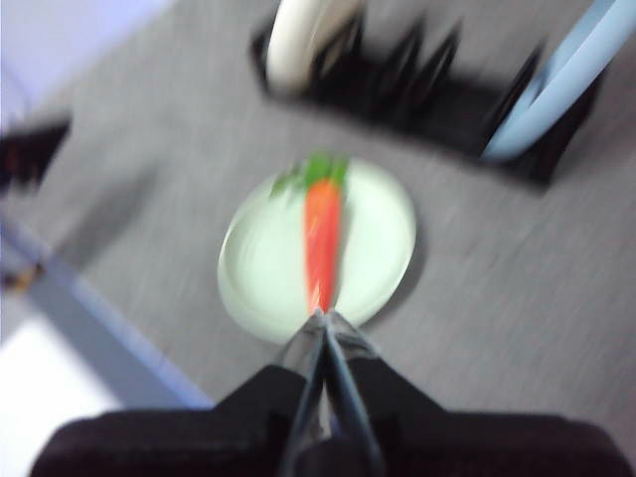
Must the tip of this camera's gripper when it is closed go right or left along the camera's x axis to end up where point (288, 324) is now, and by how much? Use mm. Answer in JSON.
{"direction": "left", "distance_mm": 35}

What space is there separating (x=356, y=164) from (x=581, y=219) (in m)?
0.241

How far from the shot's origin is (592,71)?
0.329 m

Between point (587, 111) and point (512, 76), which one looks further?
point (512, 76)

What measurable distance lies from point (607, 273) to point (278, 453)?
41.0 cm

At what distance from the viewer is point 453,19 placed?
0.642 meters

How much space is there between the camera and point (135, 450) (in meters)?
0.052

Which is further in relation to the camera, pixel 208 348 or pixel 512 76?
pixel 512 76

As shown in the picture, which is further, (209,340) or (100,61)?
(100,61)

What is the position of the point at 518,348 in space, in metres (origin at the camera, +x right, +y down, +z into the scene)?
(0.159, 0.092, 0.372)

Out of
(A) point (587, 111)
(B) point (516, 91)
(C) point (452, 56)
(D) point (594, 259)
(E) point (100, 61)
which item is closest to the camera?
(D) point (594, 259)

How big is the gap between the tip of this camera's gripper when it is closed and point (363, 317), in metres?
0.281

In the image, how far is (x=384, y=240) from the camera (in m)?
0.455

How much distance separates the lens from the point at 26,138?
0.467 metres

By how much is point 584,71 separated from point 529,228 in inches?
6.09

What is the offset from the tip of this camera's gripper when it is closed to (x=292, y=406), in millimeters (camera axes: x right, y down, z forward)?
(-6, 5, -53)

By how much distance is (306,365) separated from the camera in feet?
0.319

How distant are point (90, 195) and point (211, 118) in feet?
0.627

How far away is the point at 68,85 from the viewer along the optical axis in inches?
30.30

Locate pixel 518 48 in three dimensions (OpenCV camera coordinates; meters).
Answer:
(0.248, -0.245, 0.582)

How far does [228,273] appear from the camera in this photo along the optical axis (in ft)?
1.564

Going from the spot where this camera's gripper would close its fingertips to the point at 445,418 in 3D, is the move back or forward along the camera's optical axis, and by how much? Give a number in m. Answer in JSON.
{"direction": "back", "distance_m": 0.076}

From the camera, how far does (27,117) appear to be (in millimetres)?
739

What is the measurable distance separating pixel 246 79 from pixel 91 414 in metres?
0.488

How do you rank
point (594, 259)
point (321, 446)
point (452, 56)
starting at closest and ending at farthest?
point (321, 446) < point (594, 259) < point (452, 56)

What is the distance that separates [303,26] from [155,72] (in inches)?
14.99

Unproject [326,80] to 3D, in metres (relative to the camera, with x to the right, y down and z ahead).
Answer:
(0.001, -0.203, 0.584)
